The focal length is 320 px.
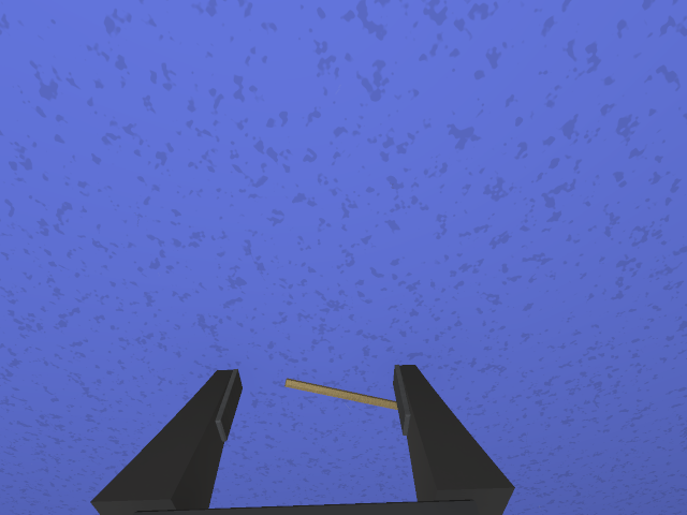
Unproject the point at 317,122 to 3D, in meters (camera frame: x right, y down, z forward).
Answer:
(-0.007, -0.036, 0.084)

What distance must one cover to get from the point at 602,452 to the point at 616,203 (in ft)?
0.496

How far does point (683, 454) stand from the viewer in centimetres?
17.0

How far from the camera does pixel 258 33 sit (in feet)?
0.242

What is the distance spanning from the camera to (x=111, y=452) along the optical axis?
0.544 ft

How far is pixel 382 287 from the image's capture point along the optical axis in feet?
0.366

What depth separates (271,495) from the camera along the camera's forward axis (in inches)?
7.53

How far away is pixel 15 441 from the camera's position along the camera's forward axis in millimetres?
160

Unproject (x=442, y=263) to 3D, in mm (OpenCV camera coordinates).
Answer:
(34, 2, 107)

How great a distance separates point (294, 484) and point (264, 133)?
0.194m

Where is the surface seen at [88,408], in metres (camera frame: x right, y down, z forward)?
(-0.118, 0.070, 0.146)

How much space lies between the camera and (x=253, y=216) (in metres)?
0.097

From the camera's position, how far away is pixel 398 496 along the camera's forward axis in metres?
0.193

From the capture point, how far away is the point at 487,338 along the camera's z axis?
0.125 metres
